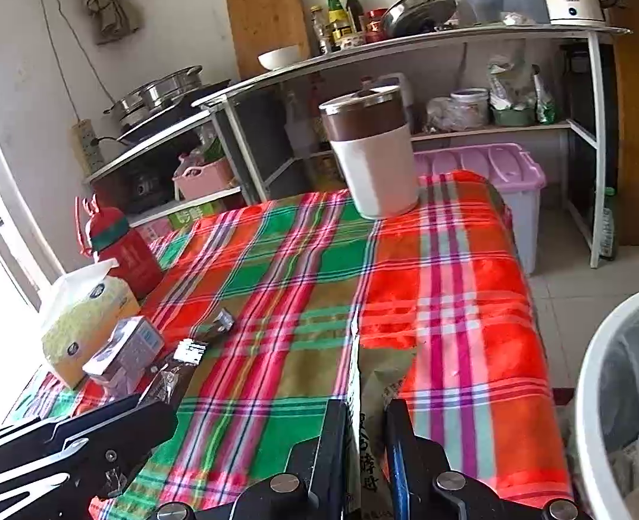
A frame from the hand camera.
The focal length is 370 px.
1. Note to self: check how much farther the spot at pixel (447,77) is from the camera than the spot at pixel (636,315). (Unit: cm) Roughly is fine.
97
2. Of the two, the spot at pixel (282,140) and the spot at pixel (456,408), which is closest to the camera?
spot at pixel (456,408)
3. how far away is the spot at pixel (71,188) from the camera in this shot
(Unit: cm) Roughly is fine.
119
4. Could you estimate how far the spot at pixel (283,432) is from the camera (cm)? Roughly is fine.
20
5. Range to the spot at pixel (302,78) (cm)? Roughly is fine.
118
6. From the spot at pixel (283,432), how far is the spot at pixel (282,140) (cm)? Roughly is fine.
122
